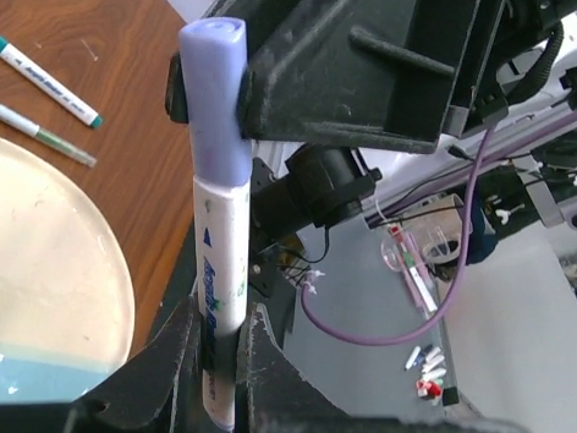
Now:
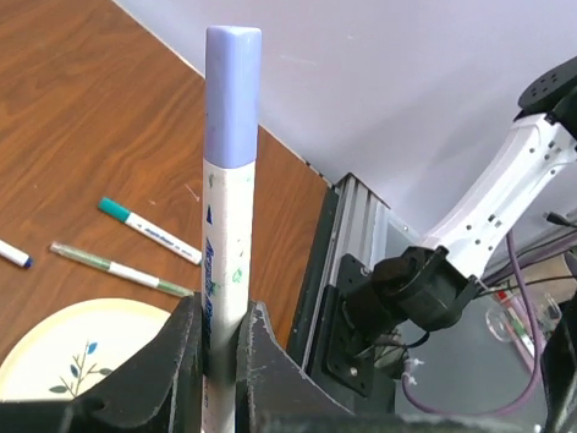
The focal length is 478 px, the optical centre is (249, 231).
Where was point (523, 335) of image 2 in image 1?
[411, 267]
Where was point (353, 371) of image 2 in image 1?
[256, 268]
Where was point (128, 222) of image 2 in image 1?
[4, 55]
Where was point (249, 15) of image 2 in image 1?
out of view
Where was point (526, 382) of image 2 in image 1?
[412, 312]
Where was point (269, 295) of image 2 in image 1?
[171, 178]
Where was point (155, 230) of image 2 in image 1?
[39, 72]
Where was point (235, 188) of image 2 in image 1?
moved
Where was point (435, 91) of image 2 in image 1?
out of view
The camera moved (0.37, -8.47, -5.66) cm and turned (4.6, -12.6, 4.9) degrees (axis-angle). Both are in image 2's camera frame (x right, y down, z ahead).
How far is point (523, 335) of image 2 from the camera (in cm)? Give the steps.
In image 1: (411, 267)
Lens distortion: small
With the camera's turn undone = (411, 267) rotated by (-4.6, 12.6, -4.9) degrees = (547, 292)
Disparity in y = 292 - 335 = -43 px
Pixels from centre = 292 - 231 = 61 px
Depth = (focal length * move down - pixels from centre * move ahead) / disparity = (478 * (-8.47) - 61 * (-5.66)) / (-43) = (-4048.66 - (-345.26)) / (-43) = -3703.4 / (-43) = 86.1 cm
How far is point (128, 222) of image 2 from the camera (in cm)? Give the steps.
In image 1: (4, 55)
Lens distortion: small
With the camera's turn undone = (4, 55) rotated by (-4.6, 12.6, -4.9) degrees = (118, 125)
Disparity in y = 125 - 222 = -97 px
Pixels from centre = 125 - 231 = -106 px
Depth = (focal length * move down - pixels from centre * move ahead) / disparity = (478 * (-8.47) - (-106) * (-5.66)) / (-97) = (-4048.66 - 599.96) / (-97) = -4648.62 / (-97) = 47.9 cm
